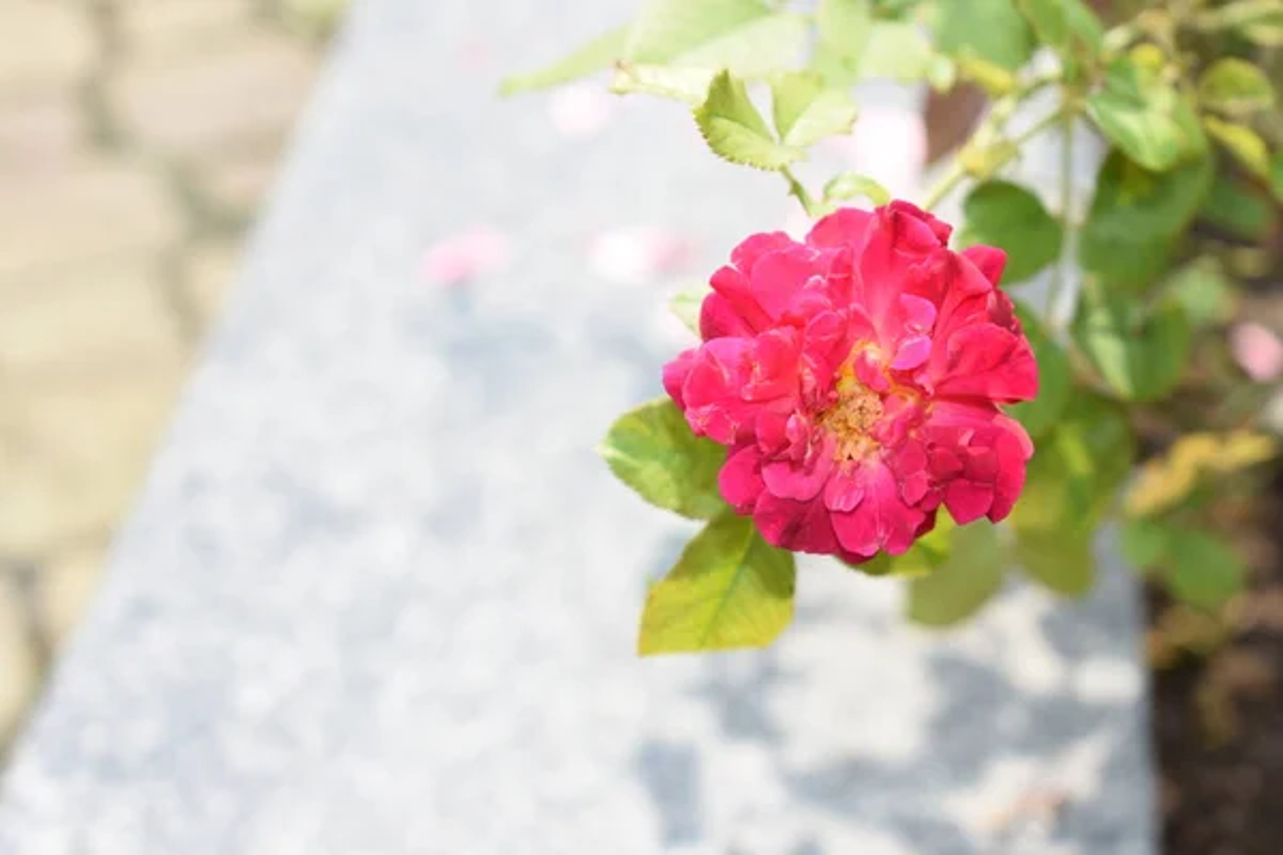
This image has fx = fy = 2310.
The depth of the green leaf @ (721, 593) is 409 mm.
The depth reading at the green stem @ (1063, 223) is 475 mm.
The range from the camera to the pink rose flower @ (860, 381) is 372 mm.
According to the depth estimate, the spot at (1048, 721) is 607 mm from the camera.
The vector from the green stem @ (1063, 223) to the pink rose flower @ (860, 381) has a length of 120 mm.
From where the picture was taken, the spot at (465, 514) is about 650 mm away.
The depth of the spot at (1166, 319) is 490 mm.
